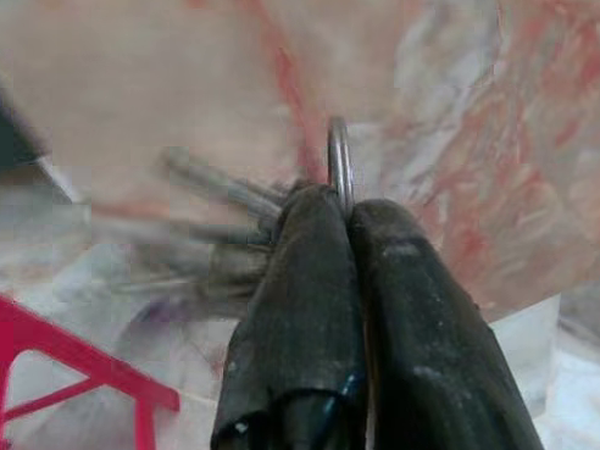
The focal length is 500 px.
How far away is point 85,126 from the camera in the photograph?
268 millimetres

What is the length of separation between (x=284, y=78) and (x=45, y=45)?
121mm

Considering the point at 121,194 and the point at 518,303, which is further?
the point at 518,303

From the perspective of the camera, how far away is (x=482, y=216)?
1.429 ft

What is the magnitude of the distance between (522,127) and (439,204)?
0.088 m

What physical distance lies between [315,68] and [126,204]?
0.141 metres

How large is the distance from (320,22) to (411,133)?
110 millimetres

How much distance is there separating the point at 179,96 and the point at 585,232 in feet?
1.494

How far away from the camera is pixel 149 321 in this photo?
0.986 metres

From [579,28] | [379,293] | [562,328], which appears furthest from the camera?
[562,328]

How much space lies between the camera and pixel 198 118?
0.285m

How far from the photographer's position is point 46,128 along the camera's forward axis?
26.3 cm

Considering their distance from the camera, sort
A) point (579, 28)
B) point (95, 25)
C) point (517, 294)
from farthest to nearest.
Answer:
point (517, 294), point (579, 28), point (95, 25)

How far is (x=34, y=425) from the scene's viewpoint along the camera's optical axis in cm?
89.6

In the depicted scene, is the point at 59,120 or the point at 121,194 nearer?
the point at 59,120

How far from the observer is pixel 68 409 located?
35.48 inches

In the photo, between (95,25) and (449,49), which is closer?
(95,25)

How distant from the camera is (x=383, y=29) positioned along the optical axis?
0.926 feet

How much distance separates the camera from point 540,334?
81.7 cm

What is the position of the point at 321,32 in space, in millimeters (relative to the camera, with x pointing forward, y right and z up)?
(273, 12, 108)

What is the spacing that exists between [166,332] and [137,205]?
0.704m

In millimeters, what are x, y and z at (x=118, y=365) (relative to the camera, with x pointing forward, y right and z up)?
(742, -267, -206)

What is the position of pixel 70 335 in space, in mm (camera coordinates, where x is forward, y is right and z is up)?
(645, -293, -141)
